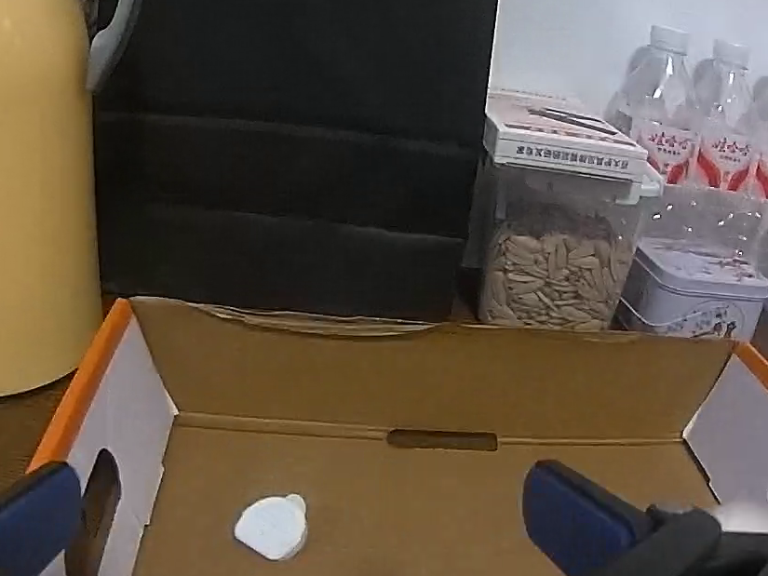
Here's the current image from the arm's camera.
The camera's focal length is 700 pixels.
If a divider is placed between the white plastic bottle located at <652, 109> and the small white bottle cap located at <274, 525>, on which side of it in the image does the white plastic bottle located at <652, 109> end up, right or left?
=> Right
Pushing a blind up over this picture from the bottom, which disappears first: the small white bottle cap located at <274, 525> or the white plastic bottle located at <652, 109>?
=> The small white bottle cap
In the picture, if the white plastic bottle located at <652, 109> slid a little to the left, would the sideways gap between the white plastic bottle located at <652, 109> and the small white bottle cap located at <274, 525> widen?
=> No
